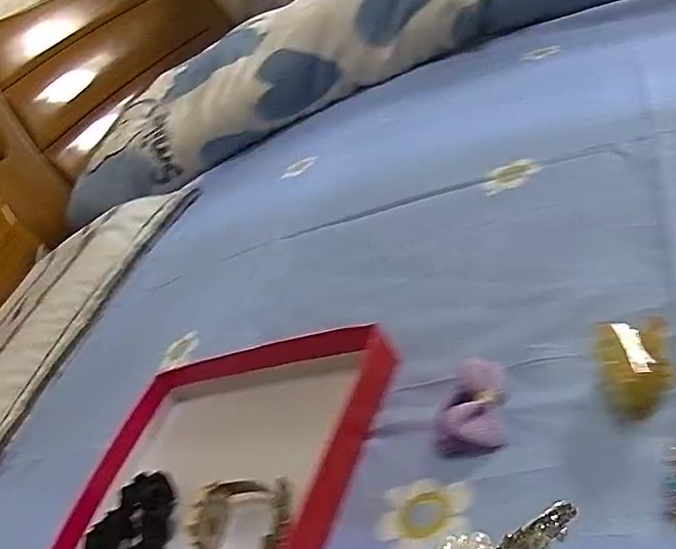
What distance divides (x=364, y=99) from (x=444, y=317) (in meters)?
0.596

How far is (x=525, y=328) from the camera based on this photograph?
0.314 m

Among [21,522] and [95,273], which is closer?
[21,522]

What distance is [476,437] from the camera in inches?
10.19

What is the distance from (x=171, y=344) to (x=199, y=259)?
0.157 m

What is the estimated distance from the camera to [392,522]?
0.253m

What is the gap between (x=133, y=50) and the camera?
1465mm

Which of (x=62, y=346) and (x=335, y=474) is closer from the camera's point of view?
(x=335, y=474)

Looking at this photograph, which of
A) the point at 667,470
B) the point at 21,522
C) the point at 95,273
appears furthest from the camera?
the point at 95,273

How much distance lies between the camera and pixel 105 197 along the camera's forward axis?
1054mm

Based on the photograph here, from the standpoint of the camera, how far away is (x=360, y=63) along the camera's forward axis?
0.890 m

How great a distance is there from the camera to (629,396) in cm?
23.0

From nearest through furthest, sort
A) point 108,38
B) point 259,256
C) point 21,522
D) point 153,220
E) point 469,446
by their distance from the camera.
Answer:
point 469,446, point 21,522, point 259,256, point 153,220, point 108,38

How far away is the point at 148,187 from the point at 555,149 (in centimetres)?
76.7

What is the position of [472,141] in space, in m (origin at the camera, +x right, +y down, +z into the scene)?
(0.121, -0.130, 0.555)

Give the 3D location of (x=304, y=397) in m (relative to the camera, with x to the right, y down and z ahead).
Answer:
(-0.022, 0.076, 0.371)

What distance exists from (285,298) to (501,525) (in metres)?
0.305

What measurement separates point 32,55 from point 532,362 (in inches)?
54.71

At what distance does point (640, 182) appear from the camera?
36.6 centimetres

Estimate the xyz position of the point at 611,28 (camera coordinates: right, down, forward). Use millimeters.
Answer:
(317, -328, 660)

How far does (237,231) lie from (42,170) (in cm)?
75.7

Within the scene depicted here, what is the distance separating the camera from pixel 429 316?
0.369 m

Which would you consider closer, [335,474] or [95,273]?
[335,474]
